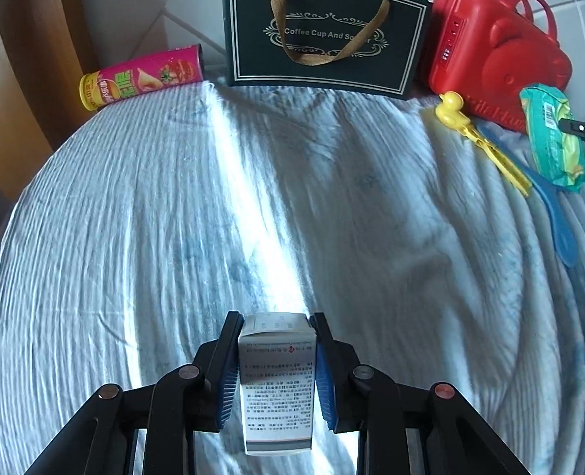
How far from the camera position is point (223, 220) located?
0.215 m

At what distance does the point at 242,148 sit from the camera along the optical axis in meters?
0.254

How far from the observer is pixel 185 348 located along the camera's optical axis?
0.516 feet

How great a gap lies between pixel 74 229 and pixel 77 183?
7.1cm

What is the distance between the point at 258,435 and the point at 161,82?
431mm

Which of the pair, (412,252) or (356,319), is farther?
(412,252)

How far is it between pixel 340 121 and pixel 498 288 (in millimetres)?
250

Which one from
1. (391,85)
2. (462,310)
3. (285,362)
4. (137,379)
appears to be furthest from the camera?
(391,85)

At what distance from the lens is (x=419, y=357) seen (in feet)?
0.524

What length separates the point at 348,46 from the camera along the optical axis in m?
0.275

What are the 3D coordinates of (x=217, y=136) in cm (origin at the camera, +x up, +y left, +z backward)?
(11.1, 8.1, -27.5)

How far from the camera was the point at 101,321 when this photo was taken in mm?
159

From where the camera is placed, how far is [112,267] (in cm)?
18.4

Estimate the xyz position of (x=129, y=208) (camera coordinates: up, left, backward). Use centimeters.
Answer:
(2.8, 14.8, -21.6)

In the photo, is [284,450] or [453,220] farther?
[453,220]

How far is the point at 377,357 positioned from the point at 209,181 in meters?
0.199

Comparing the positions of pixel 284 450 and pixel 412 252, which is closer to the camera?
pixel 284 450

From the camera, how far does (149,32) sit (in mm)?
339

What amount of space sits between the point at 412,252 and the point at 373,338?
8.1 cm

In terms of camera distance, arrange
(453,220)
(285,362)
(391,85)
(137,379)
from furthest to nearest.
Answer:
1. (391,85)
2. (453,220)
3. (137,379)
4. (285,362)

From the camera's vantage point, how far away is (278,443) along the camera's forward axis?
90 mm

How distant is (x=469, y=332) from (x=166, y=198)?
27.7cm

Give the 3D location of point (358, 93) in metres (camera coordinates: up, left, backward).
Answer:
(0.212, -0.099, -0.354)
